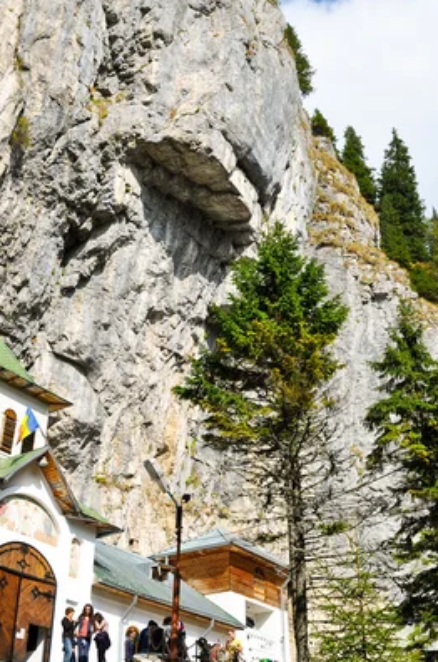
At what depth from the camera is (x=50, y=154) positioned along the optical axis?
101 feet

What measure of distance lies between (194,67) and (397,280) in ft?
66.0

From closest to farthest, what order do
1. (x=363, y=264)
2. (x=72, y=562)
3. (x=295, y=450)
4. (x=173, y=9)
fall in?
(x=295, y=450) → (x=72, y=562) → (x=173, y=9) → (x=363, y=264)

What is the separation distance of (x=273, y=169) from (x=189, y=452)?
15.1 metres

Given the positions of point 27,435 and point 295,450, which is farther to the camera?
point 27,435

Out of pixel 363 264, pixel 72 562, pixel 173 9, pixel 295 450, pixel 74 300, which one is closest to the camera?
pixel 295 450

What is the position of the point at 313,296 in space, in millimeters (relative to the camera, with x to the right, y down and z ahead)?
(2404, -866, 19792)

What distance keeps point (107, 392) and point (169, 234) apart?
27.9 ft

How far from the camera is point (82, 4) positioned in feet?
116

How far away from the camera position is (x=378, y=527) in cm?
4025

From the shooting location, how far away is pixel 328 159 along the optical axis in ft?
193

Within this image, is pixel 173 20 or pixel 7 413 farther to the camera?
pixel 173 20

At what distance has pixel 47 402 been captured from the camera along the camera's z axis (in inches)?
1030

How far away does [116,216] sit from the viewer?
34009 mm

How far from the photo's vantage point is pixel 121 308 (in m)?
33.7

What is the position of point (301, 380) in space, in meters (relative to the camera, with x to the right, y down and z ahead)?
(1.89, 1.13, 17.70)

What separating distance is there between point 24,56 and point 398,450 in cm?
2244

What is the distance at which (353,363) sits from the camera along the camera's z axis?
149 feet

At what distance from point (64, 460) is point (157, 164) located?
1422 cm

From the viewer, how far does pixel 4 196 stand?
92.4ft

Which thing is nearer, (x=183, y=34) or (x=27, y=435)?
(x=27, y=435)

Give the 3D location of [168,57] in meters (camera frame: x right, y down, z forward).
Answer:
(-2.38, -12.76, 36.70)

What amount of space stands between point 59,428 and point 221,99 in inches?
677
